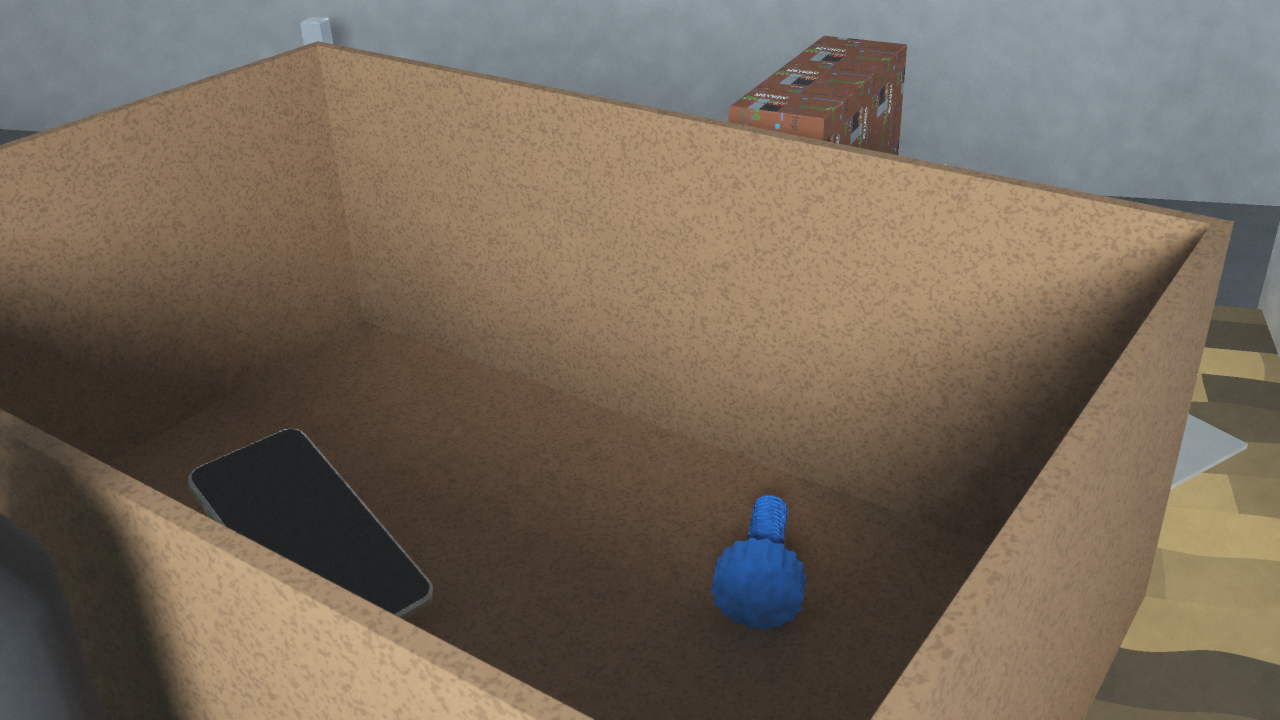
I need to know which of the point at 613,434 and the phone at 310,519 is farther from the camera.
The point at 613,434 is further away.
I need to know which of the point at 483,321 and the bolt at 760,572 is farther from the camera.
The point at 483,321 is further away.
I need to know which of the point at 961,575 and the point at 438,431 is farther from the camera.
The point at 438,431 is further away.
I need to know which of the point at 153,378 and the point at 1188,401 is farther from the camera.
The point at 153,378 is further away.
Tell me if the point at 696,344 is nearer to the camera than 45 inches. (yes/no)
Yes.
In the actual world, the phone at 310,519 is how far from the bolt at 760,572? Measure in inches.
About 9.6 inches.
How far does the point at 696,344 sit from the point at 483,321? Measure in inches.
About 7.2 inches.
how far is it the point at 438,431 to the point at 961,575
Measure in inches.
About 13.8 inches.
